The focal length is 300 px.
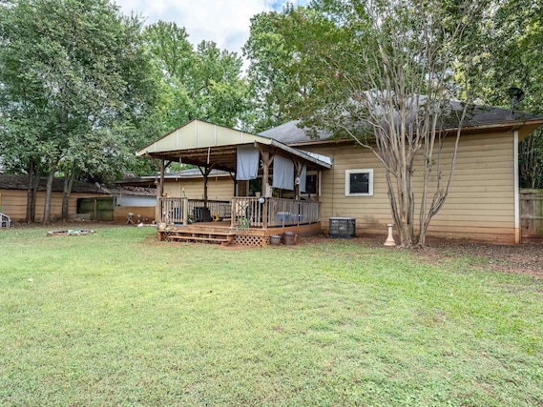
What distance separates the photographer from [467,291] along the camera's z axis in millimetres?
3903

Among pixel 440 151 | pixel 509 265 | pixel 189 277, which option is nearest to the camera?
pixel 189 277

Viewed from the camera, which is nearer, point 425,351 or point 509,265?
point 425,351

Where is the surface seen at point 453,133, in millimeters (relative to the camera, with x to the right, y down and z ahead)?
(5641, -2154, 9181)

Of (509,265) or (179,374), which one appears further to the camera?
(509,265)

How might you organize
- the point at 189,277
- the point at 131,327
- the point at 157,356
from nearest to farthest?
1. the point at 157,356
2. the point at 131,327
3. the point at 189,277

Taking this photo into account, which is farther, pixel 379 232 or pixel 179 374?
pixel 379 232

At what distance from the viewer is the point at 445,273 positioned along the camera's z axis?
4.95m

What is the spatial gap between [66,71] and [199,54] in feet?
47.1

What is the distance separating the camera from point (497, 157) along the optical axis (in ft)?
28.3

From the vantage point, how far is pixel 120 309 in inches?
126

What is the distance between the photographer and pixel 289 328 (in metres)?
2.74

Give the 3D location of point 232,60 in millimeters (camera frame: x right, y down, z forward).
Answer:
(-3256, -11974, 25173)

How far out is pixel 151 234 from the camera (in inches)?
429

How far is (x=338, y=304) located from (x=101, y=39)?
53.9 ft

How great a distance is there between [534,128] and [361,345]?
9559 millimetres

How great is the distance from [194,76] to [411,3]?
2088 cm

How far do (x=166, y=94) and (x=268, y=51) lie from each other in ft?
25.9

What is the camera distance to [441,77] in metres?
7.42

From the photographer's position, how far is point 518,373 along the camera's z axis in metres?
2.02

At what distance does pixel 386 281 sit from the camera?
14.4ft

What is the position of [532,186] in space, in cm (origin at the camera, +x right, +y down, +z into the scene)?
(955, -63, 1078)

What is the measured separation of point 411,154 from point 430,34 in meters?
3.05
